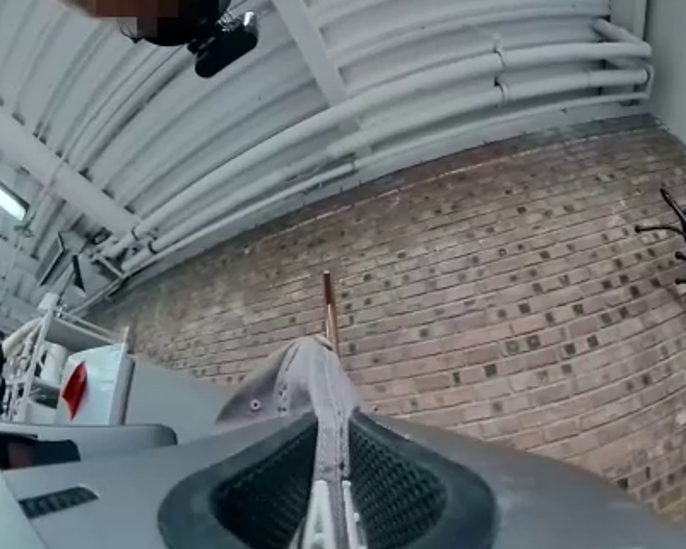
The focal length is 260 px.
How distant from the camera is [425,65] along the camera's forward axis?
1.186 m

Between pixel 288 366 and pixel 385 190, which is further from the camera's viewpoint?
pixel 385 190

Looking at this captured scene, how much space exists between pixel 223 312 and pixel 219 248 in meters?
0.554

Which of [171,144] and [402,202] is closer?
[402,202]

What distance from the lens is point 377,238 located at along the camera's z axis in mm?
1194

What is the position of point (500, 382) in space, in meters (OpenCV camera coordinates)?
(0.500, 0.336, 0.711)

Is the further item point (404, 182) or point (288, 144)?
point (404, 182)

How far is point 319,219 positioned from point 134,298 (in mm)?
1921

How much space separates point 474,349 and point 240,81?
1706 millimetres

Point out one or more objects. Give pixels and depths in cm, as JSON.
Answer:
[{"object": "cap", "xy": [301, 387], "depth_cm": 12.4}]

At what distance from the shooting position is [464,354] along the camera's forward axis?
2.624ft

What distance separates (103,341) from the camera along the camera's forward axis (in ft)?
4.706

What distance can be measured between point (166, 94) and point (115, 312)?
2.072 meters

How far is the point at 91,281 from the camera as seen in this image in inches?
76.48

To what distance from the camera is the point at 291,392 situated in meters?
0.126

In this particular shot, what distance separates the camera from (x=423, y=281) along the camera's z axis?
994 mm

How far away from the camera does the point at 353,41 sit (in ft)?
3.547

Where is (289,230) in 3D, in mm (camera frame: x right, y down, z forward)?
(-310, -263, 1479)
